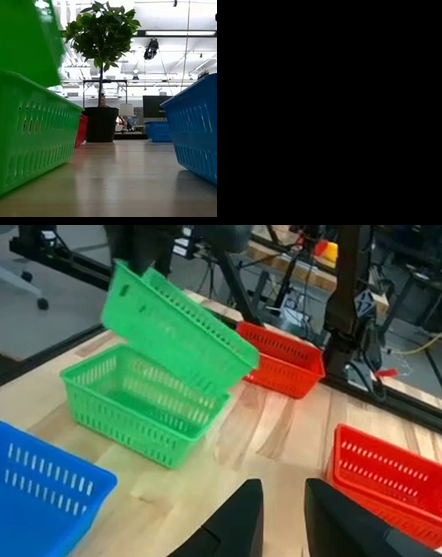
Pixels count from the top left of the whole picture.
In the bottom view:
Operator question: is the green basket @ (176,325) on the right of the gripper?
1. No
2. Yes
1
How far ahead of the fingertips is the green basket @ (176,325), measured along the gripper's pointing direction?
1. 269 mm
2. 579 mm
1
